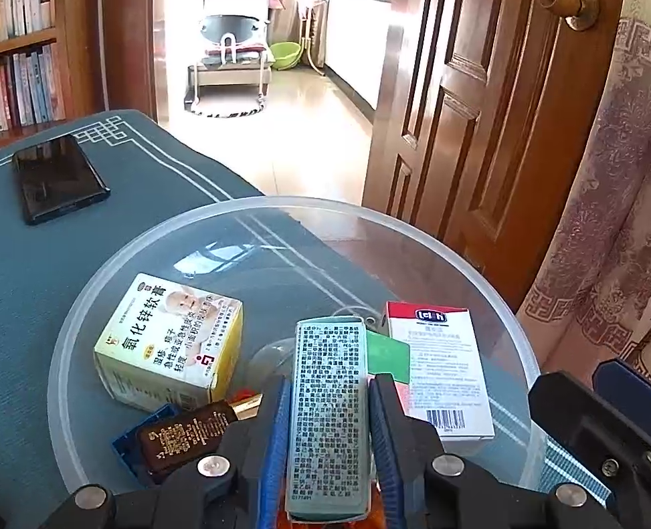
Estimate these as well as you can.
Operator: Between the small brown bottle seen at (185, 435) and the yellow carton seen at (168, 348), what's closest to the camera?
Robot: small brown bottle
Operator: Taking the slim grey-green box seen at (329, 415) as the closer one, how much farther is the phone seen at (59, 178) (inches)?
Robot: 7.7
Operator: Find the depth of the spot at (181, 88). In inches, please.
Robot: 103.6
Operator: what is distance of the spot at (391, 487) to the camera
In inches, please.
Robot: 3.0
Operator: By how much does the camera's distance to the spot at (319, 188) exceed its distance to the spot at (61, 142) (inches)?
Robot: 62.1
